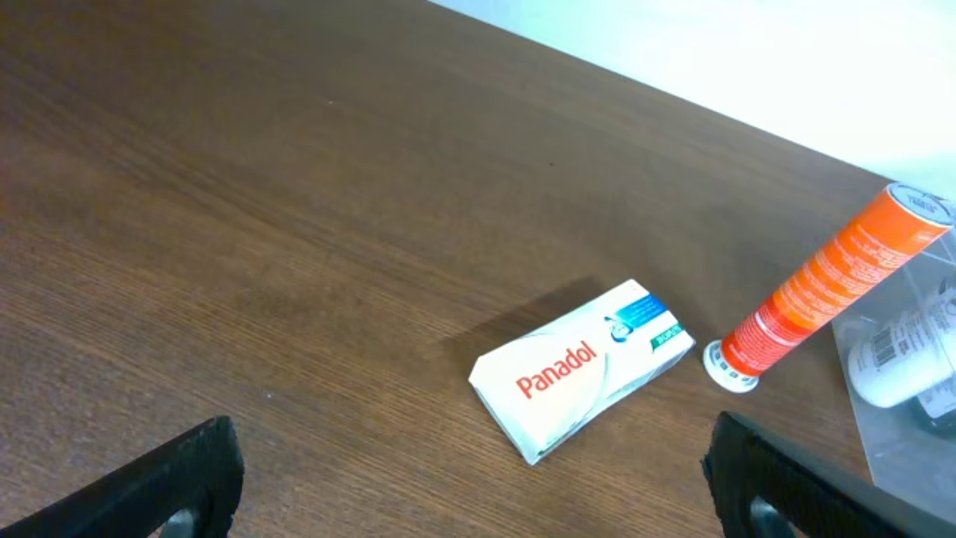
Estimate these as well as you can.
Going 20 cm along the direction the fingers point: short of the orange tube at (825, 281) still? No.
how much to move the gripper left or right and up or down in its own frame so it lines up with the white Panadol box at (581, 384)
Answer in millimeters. 50 mm right, 79 mm down.
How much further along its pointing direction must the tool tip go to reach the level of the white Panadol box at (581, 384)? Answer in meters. Approx. 0.114 m.
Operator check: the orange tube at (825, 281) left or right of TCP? Right.
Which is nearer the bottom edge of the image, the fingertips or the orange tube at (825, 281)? The fingertips.
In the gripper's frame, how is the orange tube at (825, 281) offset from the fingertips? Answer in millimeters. 164 mm right, 33 mm down, 131 mm forward.
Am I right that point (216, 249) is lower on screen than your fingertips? No.
